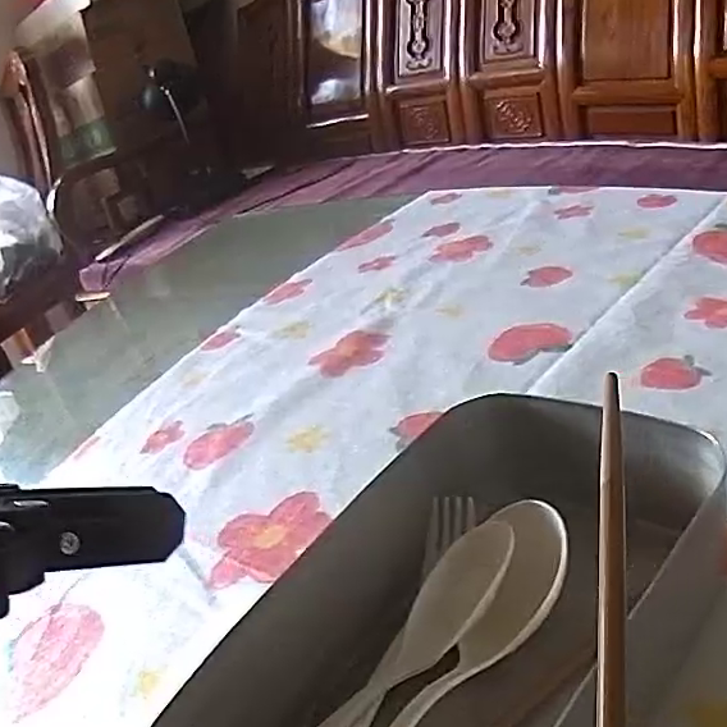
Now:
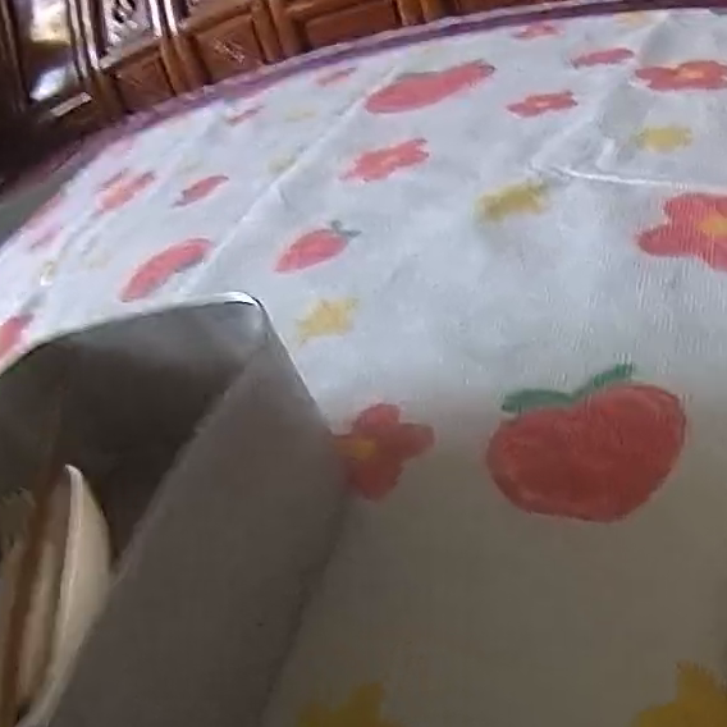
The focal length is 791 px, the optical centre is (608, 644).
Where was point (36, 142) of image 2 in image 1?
[304, 143]
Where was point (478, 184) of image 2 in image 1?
out of view
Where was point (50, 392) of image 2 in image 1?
[496, 434]
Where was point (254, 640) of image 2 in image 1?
[673, 653]
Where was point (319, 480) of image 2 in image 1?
[720, 564]
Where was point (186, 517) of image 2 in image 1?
[678, 568]
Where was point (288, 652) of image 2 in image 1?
[680, 667]
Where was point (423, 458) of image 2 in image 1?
out of view
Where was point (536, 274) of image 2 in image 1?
out of view
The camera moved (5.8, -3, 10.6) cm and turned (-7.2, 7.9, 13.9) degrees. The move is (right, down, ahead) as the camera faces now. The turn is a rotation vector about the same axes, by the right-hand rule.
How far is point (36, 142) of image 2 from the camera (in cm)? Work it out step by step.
Match in image 1: (304, 143)
Lens distortion: too large to triangulate
Depth by eye ≈ 107.8 cm
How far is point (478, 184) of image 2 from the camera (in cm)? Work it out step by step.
Match in image 1: out of view, so can't triangulate
Depth by eye ≈ 27.9 cm
